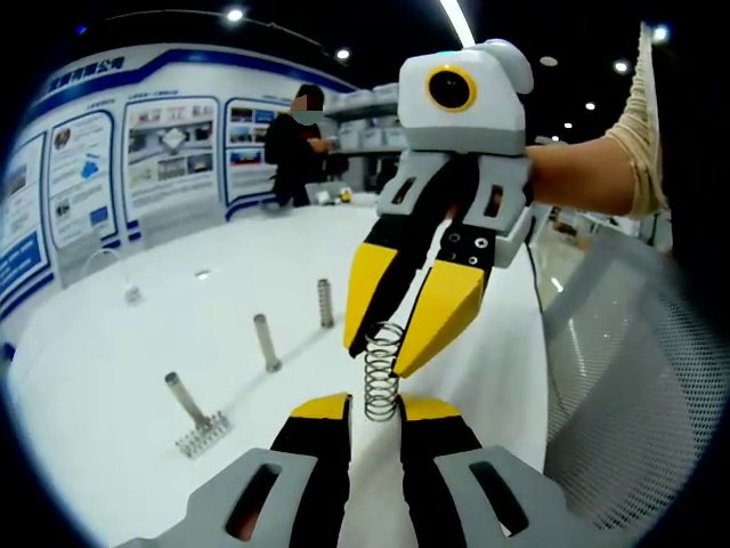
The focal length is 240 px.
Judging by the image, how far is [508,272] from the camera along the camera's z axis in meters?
0.439

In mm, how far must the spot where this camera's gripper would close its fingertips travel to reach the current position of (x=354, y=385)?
91

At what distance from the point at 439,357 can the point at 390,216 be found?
0.168m

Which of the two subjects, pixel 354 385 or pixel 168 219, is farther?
pixel 168 219

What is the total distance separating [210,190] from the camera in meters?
1.742

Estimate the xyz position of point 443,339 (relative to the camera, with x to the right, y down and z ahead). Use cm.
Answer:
(2.7, 2.2, 8.4)

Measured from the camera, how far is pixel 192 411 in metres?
0.125

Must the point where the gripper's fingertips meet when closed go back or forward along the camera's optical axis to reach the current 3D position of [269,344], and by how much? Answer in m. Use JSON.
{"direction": "forward", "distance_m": 0.082}

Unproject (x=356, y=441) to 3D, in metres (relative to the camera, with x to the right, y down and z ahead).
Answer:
(-0.009, 0.116, 0.147)

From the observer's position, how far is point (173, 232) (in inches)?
30.73

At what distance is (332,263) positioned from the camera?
18.65 inches

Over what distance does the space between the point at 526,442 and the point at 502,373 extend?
81 mm

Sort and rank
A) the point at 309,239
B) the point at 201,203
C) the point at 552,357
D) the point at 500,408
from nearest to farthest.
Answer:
the point at 500,408 < the point at 552,357 < the point at 309,239 < the point at 201,203

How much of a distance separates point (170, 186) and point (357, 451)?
7.358 ft

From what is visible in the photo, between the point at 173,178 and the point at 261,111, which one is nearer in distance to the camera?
the point at 173,178

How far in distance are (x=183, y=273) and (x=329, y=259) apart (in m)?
0.344

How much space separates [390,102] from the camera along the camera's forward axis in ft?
6.866

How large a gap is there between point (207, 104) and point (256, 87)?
0.604 metres

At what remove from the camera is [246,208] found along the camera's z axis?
7.036 feet

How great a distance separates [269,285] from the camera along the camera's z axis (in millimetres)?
376

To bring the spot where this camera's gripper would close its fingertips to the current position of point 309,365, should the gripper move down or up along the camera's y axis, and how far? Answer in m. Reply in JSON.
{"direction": "down", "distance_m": 0.024}

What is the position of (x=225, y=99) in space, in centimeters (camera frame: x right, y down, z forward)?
(-134.8, -168.5, 149.2)

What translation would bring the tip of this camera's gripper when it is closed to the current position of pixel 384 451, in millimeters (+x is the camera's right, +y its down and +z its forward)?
(7, 61, 23)

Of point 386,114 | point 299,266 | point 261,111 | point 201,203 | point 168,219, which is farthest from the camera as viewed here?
point 386,114

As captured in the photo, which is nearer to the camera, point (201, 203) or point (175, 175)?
point (201, 203)

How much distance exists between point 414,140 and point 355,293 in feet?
0.346

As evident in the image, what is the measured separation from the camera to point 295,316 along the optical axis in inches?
11.66
